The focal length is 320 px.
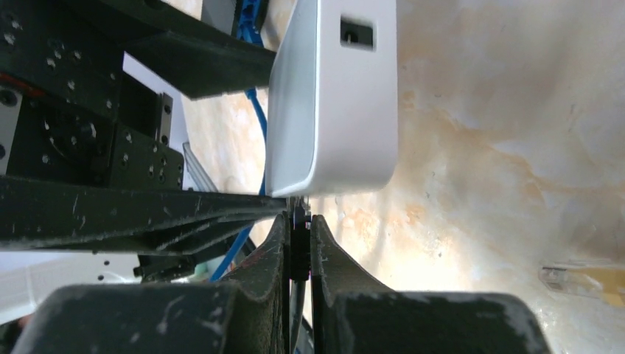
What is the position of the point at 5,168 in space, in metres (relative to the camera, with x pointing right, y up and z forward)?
(-0.108, 0.004, 0.111)

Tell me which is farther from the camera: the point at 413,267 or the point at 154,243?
the point at 413,267

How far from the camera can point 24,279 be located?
0.364 m

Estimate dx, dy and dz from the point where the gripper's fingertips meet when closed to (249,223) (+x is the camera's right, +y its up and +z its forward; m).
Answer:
(-0.029, -0.003, 0.019)

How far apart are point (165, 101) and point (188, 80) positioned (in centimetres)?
2.5

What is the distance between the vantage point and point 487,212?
12.8cm

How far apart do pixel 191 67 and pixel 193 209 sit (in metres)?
0.082

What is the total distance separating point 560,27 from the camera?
93 millimetres

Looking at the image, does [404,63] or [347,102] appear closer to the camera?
[347,102]

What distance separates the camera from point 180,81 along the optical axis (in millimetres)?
182

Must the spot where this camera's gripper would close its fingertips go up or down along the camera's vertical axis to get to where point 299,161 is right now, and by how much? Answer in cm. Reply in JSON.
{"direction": "up", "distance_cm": 2.6}

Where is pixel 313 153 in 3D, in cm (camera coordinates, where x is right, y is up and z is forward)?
(0.0, 0.7, 8.1)

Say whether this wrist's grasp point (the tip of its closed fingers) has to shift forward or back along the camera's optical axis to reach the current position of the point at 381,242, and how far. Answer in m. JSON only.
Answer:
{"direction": "forward", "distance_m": 0.046}

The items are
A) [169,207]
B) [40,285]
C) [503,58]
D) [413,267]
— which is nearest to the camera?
[503,58]

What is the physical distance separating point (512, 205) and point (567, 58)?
2.06 inches

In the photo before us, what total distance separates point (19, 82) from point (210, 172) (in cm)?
47.3

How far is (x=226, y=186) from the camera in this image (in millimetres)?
502

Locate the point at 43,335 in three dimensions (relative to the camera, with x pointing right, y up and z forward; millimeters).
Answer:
(-27, -15, 31)

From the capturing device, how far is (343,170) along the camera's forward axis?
81 mm

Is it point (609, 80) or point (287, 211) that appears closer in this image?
point (609, 80)

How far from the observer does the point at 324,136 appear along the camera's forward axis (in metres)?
0.078

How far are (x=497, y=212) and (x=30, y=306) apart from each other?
1.568 ft

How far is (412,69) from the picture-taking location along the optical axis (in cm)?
14.2

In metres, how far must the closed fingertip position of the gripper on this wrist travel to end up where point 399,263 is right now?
0.071

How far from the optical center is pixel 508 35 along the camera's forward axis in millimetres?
105

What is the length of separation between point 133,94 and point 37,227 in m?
0.104

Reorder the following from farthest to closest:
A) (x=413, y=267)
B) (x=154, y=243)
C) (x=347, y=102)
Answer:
(x=413, y=267)
(x=154, y=243)
(x=347, y=102)
